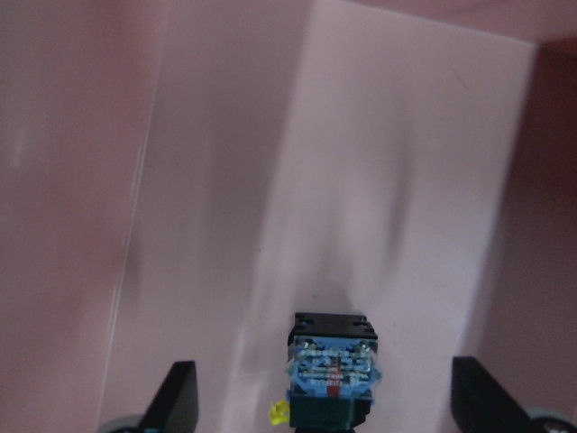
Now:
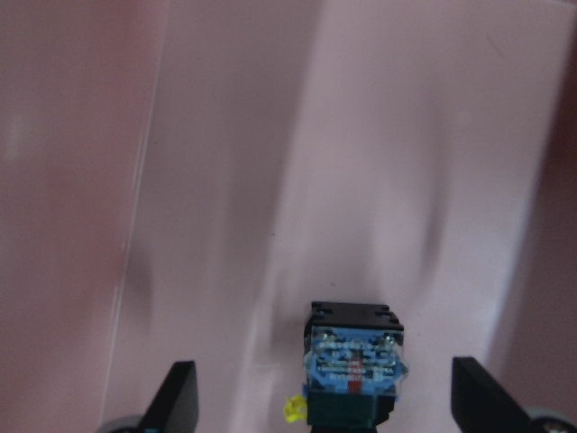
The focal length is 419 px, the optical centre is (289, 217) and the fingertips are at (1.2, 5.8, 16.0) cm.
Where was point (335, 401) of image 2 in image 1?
[316, 405]
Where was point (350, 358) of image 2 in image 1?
[329, 365]
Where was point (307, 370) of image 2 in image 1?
[290, 376]
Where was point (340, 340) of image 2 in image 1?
[320, 348]
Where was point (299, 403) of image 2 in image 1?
[282, 407]
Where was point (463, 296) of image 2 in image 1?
[434, 307]
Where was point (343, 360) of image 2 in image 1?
[323, 366]
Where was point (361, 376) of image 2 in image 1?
[339, 381]
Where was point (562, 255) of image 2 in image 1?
[525, 270]
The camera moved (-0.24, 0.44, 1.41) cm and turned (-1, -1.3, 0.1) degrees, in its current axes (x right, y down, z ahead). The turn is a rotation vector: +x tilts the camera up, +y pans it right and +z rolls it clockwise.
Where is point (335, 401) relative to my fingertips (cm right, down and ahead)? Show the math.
Same point in image 1: (316, 405)
Lens distortion: small
Corrected for the turn = (316, 405) rotated by (1, 1.3, -0.1) degrees = (326, 397)
Shift in x = 326 − 335 = -9 px, too small to triangulate
Estimated depth ≈ 14.8 cm
Right of the camera = (x − centre x) × depth / focal length = (335 − 289) × 14.8 / 419 = 1.6 cm
Down from the camera = (y − centre y) × depth / focal length = (401 − 217) × 14.8 / 419 = 6.5 cm
From the fingertips = (right, down, depth) − fingertips = (1.6, 6.5, 14.8) − (1.2, 5.8, 16.0) = (0.4, 0.7, -1.2) cm
Would the fingertips close on that exact spot? yes
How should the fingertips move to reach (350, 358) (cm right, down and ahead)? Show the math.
Same point in image 1: (329, 365)
Lens distortion: small
Corrected for the turn = (329, 365) rotated by (1, 1.3, -0.1) degrees = (339, 357)
Shift in x = 339 − 350 = -11 px
Pixels from centre = 339 − 289 = 50 px
Depth = (focal length × move right − pixels from centre × move ahead) / shift = (419 × (-0.24) − 50 × 1.41) / (-11) = (-100.56 − 70.5) / (-11) = -171.06 / (-11) = 15.6 cm
Right of the camera = (x − centre x) × depth / focal length = (350 − 289) × 15.6 / 419 = 2.3 cm
Down from the camera = (y − centre y) × depth / focal length = (358 − 217) × 15.6 / 419 = 5.2 cm
From the fingertips = (right, down, depth) − fingertips = (2.3, 5.2, 15.6) − (1.2, 5.8, 16.0) = (1.1, -0.6, -0.4) cm
Would the fingertips close on that exact spot? yes
